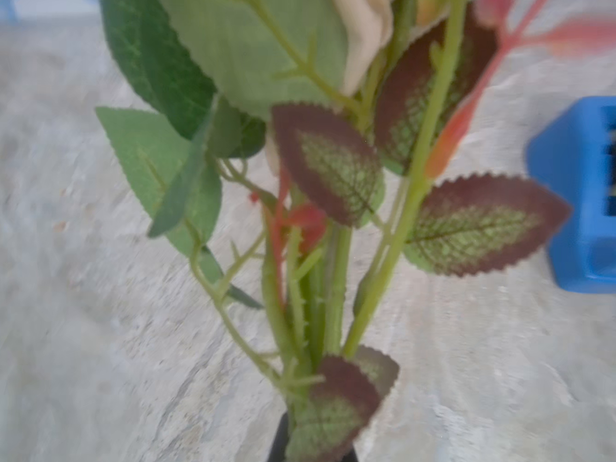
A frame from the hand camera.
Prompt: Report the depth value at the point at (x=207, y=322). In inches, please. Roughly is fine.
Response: 9in

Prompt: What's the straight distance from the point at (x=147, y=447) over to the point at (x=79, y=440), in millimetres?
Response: 46mm

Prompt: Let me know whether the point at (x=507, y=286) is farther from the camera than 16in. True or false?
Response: false

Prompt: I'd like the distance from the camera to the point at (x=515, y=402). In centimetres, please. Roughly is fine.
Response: 19cm

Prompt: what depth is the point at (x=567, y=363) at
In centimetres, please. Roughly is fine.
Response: 20cm

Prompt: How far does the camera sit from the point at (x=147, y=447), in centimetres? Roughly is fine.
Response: 19cm

